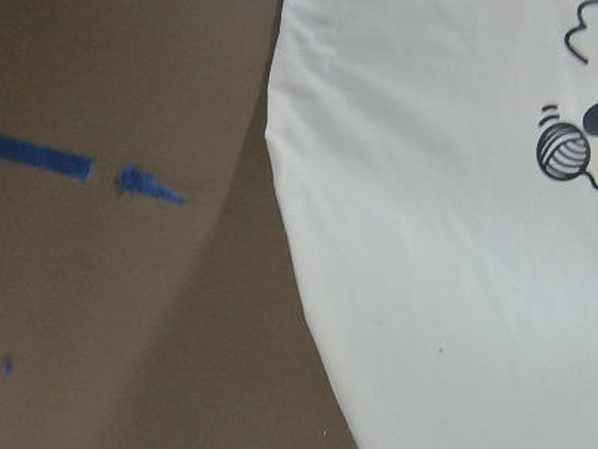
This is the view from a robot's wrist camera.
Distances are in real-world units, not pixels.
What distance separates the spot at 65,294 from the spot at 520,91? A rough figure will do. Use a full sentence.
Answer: The segment joining the spot at 65,294 and the spot at 520,91 has a length of 26 cm.
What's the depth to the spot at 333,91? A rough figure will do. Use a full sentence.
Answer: The distance from the camera to the spot at 333,91 is 36 cm.
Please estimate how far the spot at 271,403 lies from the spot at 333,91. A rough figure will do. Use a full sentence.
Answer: The distance separating the spot at 271,403 and the spot at 333,91 is roughly 16 cm.
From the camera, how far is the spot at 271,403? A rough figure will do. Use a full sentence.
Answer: In camera coordinates, the spot at 271,403 has a depth of 35 cm.
